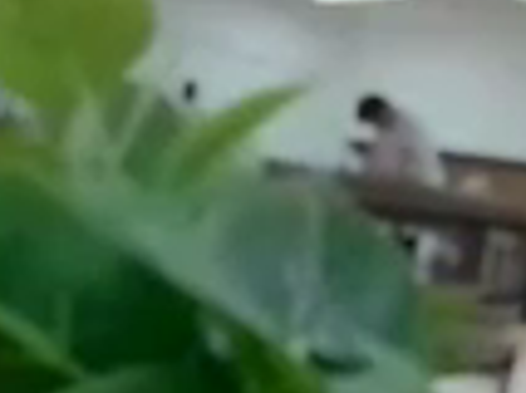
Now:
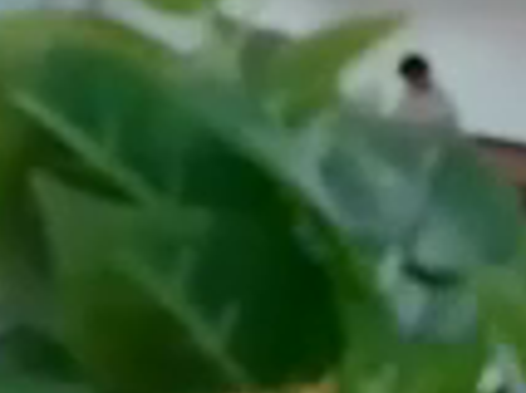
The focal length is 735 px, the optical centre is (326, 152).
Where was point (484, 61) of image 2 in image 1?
[469, 79]
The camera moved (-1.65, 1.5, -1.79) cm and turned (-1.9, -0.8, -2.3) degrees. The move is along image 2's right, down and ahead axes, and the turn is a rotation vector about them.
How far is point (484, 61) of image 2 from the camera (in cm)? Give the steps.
In image 1: (469, 79)
Lens distortion: small
Without the rotation = (469, 79) rotated by (1.9, 0.8, 2.3) degrees = (484, 60)
Parallax in y = 60 − 61 = -1 px, too small to triangulate
Depth by eye ≈ 708.2 cm
